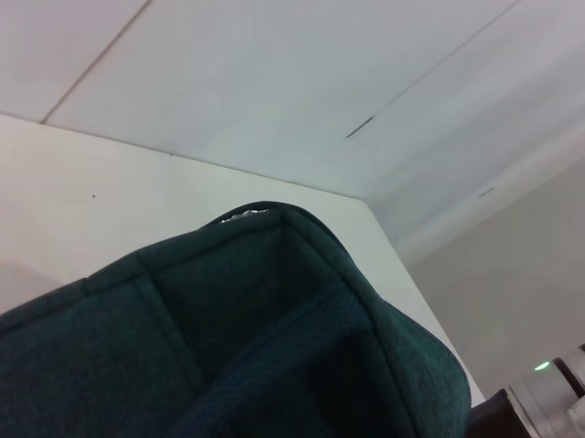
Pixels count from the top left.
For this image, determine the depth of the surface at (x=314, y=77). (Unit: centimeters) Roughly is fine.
About 56 centimeters from the camera.
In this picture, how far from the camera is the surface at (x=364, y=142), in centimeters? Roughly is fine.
76 centimeters from the camera.
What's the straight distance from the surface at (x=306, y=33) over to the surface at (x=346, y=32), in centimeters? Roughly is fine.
Straight line: 5 centimeters.
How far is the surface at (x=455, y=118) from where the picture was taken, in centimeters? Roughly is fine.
Estimated at 82 centimeters.
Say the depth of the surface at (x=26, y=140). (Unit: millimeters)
425 millimeters.
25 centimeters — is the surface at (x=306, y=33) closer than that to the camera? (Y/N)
N
